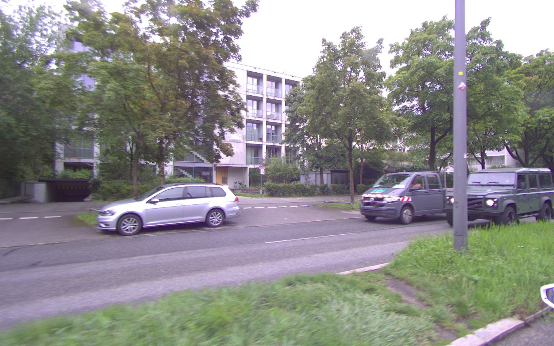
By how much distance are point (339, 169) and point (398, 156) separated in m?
13.5

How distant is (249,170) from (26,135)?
23809 millimetres

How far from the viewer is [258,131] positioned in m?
38.0

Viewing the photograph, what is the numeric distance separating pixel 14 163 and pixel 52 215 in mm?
11307

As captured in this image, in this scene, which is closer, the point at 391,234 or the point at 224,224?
the point at 391,234

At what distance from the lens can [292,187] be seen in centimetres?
2308

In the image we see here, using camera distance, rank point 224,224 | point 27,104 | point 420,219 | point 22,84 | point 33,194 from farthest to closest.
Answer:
point 33,194 > point 27,104 > point 22,84 > point 420,219 > point 224,224

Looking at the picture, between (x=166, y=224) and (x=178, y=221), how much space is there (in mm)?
631

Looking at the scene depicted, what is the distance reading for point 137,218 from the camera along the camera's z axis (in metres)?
8.67

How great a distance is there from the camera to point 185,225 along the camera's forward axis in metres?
9.67

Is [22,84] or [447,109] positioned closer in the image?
[22,84]

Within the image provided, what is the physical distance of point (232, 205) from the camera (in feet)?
33.6

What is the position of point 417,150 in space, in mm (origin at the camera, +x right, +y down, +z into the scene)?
(17104, -2981, 35164)

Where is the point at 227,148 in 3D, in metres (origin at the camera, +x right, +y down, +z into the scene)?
(-2.39, -1.18, 13.09)

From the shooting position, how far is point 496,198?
8680mm

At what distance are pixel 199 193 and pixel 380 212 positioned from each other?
7.33m

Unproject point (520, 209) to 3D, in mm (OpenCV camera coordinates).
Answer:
(7875, 1065, 9253)

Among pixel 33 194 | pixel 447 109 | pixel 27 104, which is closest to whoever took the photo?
pixel 27 104

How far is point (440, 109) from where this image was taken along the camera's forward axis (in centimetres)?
1732

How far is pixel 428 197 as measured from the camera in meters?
11.0

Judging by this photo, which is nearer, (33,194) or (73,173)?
(33,194)

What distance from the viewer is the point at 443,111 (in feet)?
55.9

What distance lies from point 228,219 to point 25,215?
7.35 metres
